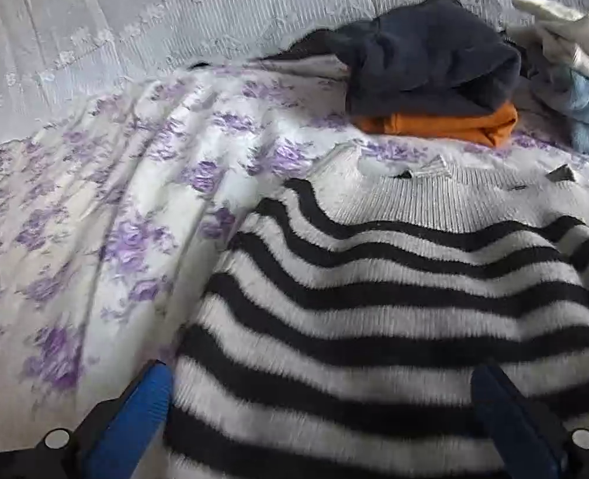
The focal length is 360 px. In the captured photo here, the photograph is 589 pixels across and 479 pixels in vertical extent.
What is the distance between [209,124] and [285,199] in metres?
0.202

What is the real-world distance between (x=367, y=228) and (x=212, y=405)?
0.131 m

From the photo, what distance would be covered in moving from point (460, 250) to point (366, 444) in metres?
0.120

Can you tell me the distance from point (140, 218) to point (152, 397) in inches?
6.76

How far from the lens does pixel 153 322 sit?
0.177 m

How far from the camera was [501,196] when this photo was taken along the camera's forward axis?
21.5 cm

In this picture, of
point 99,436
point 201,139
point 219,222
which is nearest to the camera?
point 99,436

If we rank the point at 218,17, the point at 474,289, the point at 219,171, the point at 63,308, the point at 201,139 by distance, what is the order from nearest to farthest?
the point at 474,289 → the point at 63,308 → the point at 219,171 → the point at 201,139 → the point at 218,17

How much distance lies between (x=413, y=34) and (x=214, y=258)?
292 mm

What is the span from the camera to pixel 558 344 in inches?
4.65

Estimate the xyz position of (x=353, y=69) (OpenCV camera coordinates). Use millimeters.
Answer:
(54, -165, 318)

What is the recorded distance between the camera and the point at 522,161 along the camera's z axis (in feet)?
0.895

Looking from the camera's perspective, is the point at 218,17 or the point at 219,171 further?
the point at 218,17

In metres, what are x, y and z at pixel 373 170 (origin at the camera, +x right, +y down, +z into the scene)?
(0.061, -0.055, 0.277)

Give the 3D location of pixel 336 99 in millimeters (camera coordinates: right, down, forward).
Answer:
(47, -165, 399)

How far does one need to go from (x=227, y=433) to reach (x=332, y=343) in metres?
0.059

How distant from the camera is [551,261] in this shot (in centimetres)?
15.1

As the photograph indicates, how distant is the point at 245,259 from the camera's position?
17.0 cm

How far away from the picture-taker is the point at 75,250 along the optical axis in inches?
9.27

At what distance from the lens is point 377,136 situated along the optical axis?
0.326 meters

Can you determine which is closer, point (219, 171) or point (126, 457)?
point (126, 457)

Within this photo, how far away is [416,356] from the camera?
0.134 meters

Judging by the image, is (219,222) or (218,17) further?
(218,17)
